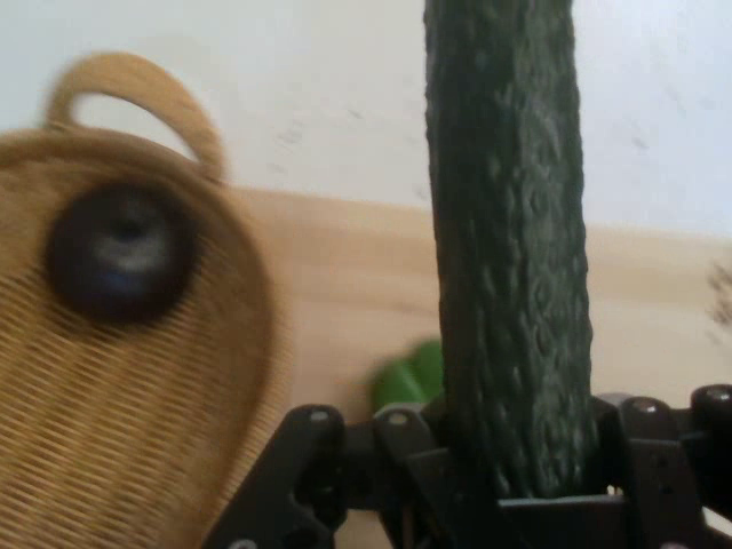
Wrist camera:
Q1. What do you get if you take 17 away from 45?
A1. Taking 17 away from 45 leaves 28.

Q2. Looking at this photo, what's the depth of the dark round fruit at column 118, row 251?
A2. The range from the camera to the dark round fruit at column 118, row 251 is 0.367 metres.

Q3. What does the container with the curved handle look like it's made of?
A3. It seems to be made of a woven material such as wicker or rattan.

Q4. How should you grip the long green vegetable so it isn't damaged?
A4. Gently but firmly, without squeezing hard.

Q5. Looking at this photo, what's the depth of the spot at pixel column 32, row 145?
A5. The spot at pixel column 32, row 145 appears at a camera distance of 0.385 metres.

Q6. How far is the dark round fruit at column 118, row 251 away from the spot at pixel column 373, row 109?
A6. The actual distance between the dark round fruit at column 118, row 251 and the spot at pixel column 373, row 109 is close to 0.180 metres.

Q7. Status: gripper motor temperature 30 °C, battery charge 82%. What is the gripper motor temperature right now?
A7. The gripper motor temperature is 30 °C.

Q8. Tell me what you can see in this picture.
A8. A black gripper is around a long, bumpy dark green cucumber, with a woven basket holding a dark round item to the left and something bright green partly hidden behind the gripper.

